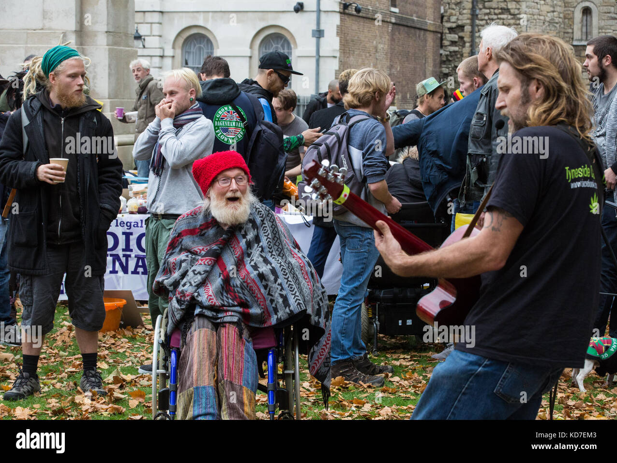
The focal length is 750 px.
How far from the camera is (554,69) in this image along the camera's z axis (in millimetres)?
2612

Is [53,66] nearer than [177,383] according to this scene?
No

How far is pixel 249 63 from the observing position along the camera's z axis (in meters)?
30.9

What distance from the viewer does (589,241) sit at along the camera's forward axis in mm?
2616

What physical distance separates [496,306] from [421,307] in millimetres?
396

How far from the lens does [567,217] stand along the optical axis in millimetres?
2567

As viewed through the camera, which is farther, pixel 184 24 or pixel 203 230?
pixel 184 24

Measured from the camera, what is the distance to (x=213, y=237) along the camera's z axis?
14.6 feet

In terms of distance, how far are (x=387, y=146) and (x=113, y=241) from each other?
3683mm

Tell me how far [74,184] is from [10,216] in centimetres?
53

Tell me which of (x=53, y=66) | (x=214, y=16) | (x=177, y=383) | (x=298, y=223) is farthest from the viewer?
(x=214, y=16)

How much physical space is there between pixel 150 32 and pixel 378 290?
1091 inches

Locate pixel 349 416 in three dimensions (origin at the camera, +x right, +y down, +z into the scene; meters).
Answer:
(0.28, 1.27, 5.16)

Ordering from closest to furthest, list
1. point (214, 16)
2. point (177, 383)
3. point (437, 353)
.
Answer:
point (177, 383)
point (437, 353)
point (214, 16)

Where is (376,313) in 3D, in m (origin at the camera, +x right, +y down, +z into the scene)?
(0.62, 0.74, 6.78)

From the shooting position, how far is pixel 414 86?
112 ft

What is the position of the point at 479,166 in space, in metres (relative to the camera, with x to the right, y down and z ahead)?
(1.13, -0.43, 4.94)

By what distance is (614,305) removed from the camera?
249 inches

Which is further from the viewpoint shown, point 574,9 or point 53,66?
point 574,9

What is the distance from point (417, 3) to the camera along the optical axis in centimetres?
3451

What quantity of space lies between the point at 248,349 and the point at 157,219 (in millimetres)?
1958

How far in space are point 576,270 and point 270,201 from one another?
4.40 m

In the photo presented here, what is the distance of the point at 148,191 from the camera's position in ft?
18.9
